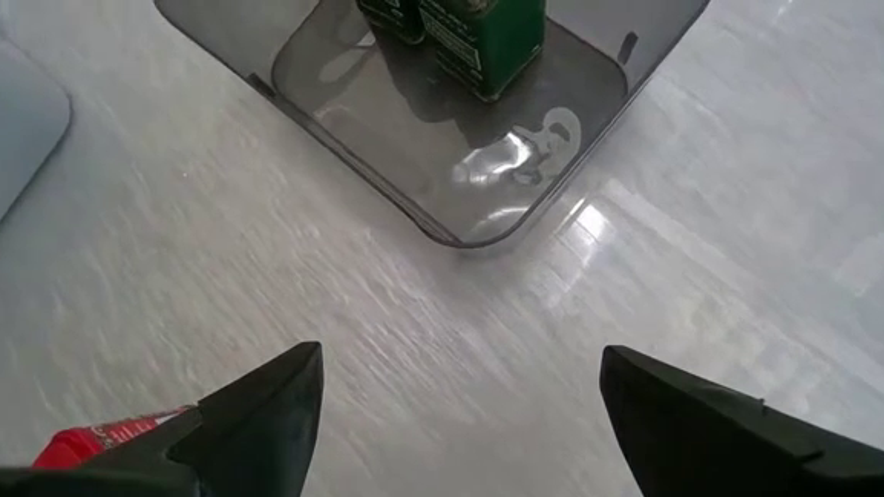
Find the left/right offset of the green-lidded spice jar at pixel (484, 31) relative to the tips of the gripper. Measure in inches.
Right by 0.7 in.
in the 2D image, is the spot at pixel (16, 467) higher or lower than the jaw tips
Lower.
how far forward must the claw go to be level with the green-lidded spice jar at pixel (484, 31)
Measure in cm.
Around 12.5 cm.
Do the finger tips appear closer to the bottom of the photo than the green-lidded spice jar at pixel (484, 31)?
Yes.
